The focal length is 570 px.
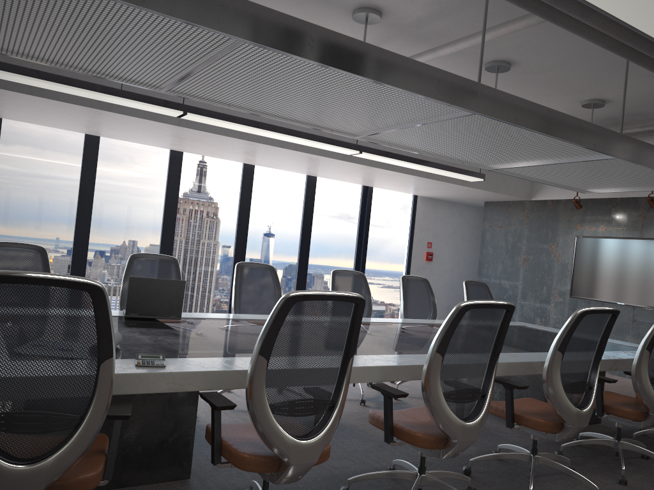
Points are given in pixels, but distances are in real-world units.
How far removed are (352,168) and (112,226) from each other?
11.2ft

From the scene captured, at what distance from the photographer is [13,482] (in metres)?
1.79

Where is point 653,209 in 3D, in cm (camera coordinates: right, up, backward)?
(448, 49, -778)

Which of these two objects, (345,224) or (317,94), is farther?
(345,224)

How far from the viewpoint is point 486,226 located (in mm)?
10238

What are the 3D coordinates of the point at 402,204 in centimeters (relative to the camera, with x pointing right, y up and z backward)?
(140, 75, -1045)

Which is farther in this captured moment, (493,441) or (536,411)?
(493,441)

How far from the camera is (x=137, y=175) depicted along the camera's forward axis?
7.93m

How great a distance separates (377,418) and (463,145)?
256cm

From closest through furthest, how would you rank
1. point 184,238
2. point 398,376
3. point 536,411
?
point 398,376 < point 536,411 < point 184,238

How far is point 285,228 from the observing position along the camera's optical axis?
30.2 ft

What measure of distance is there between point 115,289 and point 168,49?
5477 mm

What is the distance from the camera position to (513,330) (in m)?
5.52

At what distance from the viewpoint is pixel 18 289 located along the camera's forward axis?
5.85 ft

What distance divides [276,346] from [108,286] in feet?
20.2

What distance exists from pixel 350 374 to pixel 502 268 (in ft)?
26.0

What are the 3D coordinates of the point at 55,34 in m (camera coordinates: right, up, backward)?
(-1.43, 1.11, -2.98)

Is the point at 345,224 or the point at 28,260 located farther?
the point at 345,224

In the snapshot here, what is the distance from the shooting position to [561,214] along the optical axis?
897 centimetres

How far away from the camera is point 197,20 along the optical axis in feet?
8.53

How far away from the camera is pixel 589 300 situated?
327 inches

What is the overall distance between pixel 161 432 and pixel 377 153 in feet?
13.8

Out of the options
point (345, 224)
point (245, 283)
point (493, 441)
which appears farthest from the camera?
point (345, 224)
